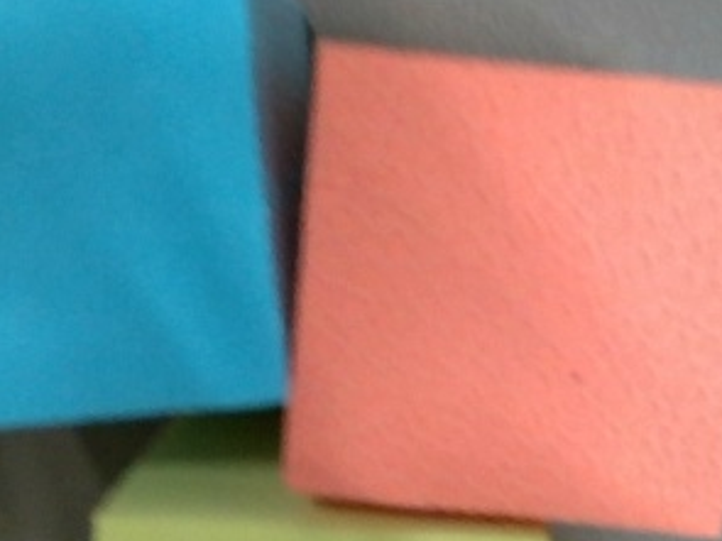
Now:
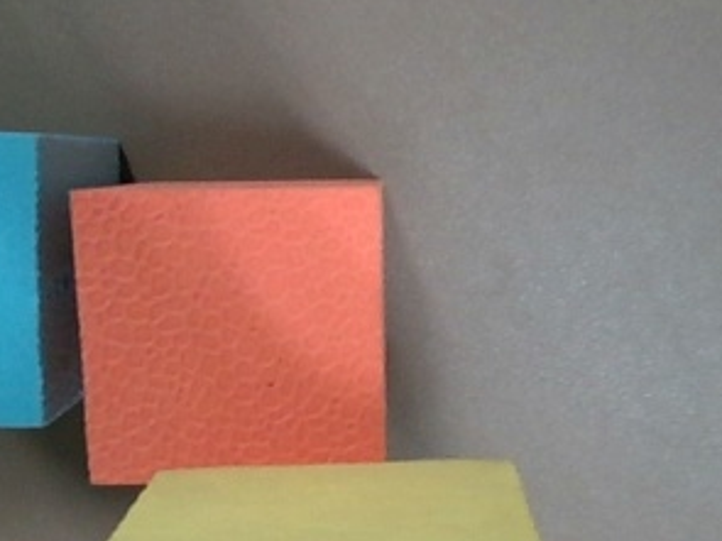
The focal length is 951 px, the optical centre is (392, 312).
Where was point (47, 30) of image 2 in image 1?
out of view
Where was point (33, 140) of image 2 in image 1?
out of view
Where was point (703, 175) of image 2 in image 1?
out of view
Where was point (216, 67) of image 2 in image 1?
out of view
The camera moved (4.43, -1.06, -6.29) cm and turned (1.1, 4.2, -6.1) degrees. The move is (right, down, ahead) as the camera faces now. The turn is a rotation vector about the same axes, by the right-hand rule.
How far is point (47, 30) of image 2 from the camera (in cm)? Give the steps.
Match in image 1: out of view, so can't triangulate
Depth ≈ 23.1 cm
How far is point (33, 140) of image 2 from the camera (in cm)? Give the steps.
Match in image 1: out of view, so can't triangulate
Depth ≈ 17.9 cm
